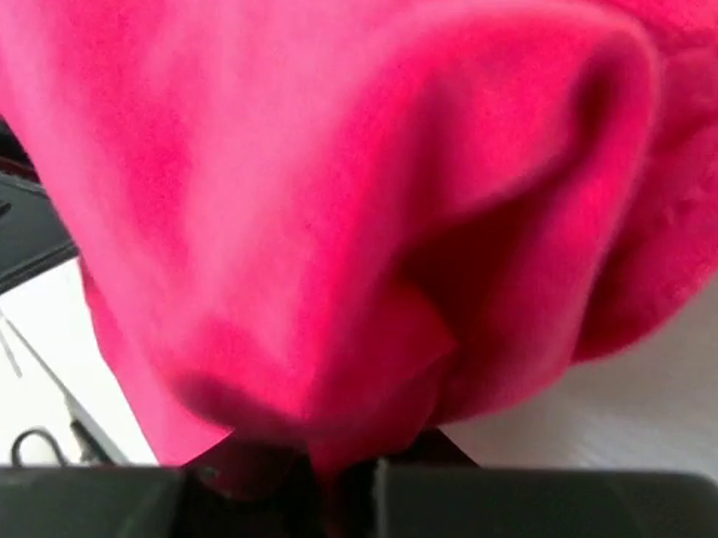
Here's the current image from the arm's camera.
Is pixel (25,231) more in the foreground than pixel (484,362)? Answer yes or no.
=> no
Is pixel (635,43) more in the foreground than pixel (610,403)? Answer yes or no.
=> yes
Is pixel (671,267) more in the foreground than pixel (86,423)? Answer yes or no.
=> yes
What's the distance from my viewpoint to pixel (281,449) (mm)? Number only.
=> 82
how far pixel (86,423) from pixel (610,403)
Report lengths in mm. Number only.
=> 586
